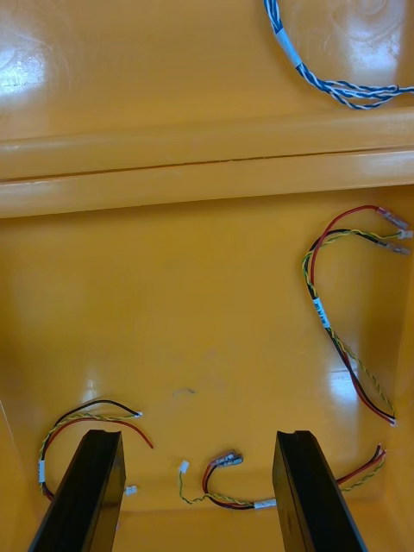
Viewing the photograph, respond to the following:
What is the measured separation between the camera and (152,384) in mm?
250

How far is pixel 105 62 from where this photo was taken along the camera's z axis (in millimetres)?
183

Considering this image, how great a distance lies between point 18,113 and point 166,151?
4.35 inches

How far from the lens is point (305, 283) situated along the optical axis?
0.739 ft

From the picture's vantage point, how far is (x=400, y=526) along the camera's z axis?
0.268 metres

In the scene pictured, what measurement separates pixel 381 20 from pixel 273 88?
0.208 feet

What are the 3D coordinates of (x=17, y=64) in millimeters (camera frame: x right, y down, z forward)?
(-99, -115, 183)

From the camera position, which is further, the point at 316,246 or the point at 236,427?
the point at 236,427

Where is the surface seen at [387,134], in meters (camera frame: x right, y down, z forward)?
(0.077, -0.058, 0.138)

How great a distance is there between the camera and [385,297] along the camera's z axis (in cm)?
22.9

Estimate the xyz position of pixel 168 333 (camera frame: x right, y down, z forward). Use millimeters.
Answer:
(-22, 40, 236)

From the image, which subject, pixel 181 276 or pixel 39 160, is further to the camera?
pixel 181 276

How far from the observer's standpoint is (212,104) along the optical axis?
0.190 metres

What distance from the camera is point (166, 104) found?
0.623 ft

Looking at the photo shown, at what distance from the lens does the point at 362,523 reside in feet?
0.919

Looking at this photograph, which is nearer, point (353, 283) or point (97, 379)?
point (353, 283)

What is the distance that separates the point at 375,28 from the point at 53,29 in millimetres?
170

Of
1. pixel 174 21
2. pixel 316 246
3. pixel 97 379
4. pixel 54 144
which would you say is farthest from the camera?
pixel 97 379

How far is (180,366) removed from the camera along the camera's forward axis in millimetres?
245

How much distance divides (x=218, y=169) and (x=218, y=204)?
67 millimetres

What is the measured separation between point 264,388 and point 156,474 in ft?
0.389

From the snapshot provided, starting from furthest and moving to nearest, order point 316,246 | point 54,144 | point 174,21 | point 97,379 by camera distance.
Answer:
point 97,379 → point 316,246 → point 174,21 → point 54,144

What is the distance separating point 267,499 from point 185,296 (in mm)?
200
